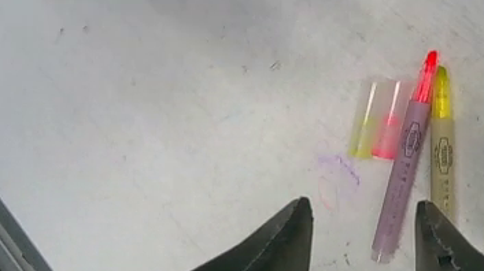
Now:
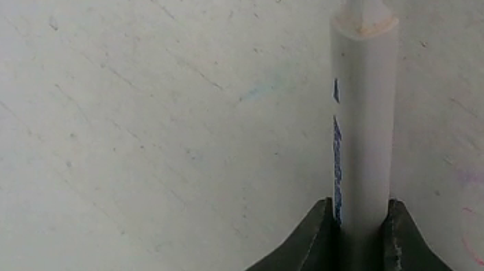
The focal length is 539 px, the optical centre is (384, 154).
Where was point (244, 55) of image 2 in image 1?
[225, 99]
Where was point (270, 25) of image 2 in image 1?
[239, 84]
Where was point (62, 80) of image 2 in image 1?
[132, 111]
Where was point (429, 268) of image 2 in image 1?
on the gripper
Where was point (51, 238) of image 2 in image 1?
[103, 204]
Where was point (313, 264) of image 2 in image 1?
on the gripper
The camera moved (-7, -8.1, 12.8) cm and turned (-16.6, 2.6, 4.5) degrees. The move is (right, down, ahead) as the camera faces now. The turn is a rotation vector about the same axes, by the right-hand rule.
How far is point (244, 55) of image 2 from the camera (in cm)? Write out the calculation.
Match in image 1: (225, 99)
Lens distortion: small
With the camera's turn undone = (225, 99) rotated by (16.6, -2.6, -4.5) degrees = (174, -55)
Parallax in y = -55 - 55 = -110 px
Pixels from centre = -55 - 154 = -209 px
Depth = (focal length * move down - pixels from centre * move ahead) / parallax = (539 * (-8.1) - (-209) * 12.8) / (-110) = (-4365.9 - (-2675.2)) / (-110) = -1690.7 / (-110) = 15.4 cm
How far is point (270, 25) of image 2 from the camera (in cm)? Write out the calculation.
Match in image 1: (239, 84)
Lens distortion: small
With the camera's turn undone = (239, 84) rotated by (16.6, -2.6, -4.5) degrees = (187, -74)
Parallax in y = -74 - 25 = -99 px
Pixels from centre = -74 - 154 = -228 px
Depth = (focal length * move down - pixels from centre * move ahead) / parallax = (539 * (-8.1) - (-228) * 12.8) / (-99) = (-4365.9 - (-2918.4)) / (-99) = -1447.5 / (-99) = 14.6 cm
